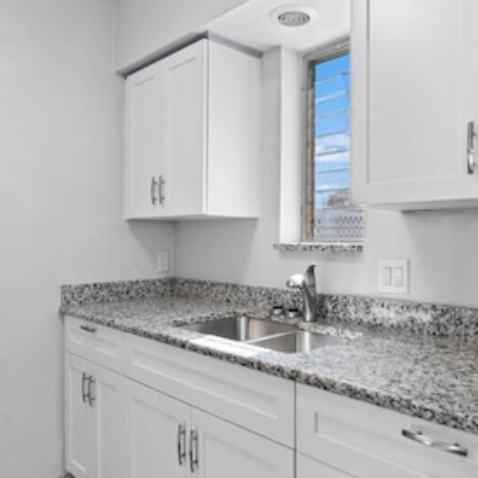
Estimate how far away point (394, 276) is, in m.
1.780
